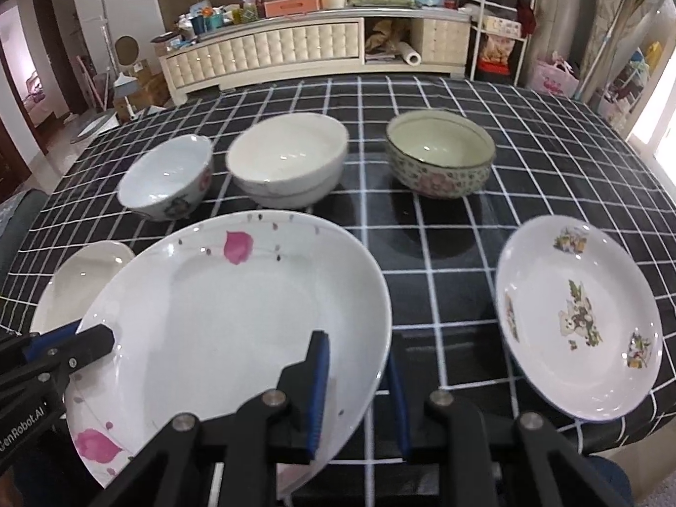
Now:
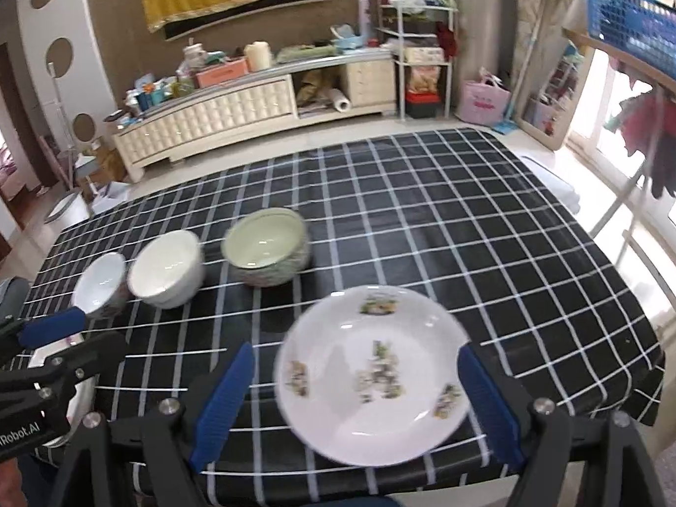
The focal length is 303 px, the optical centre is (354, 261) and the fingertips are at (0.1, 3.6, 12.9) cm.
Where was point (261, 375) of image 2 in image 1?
[441, 311]
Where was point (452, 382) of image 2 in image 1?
[640, 332]
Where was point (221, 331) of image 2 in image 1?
[371, 247]
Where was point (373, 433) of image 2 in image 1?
[583, 383]
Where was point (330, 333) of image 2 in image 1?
[528, 264]
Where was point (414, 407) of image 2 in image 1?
[611, 357]
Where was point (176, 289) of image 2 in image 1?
[310, 181]
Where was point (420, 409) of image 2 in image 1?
[616, 360]
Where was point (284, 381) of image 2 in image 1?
[504, 316]
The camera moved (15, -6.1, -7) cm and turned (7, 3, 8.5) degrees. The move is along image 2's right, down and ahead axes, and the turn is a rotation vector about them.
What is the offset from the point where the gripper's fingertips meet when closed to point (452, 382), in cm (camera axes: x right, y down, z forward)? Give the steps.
Same point in image 1: (640, 332)
Lens distortion: too large to triangulate
Depth ≈ 23.8 cm
Right of the camera ≈ 8.5 cm
Down from the camera ≈ 10.5 cm
From the fingertips = (right, down, depth) - fingertips = (8.5, 10.5, 23.8) - (0.1, 3.6, 12.9) = (8.4, 6.9, 10.9) cm
Between the fingers? no
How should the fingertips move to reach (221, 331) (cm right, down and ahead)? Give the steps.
Same point in image 1: (371, 247)
Lens distortion: too large to triangulate
Depth ≈ 30.9 cm
Right of the camera ≈ -14.9 cm
Down from the camera ≈ 7.8 cm
From the fingertips = (right, down, depth) - fingertips = (-14.9, 7.8, 30.9) - (0.1, 3.6, 12.9) = (-15.0, 4.2, 18.0) cm
Between the fingers? no
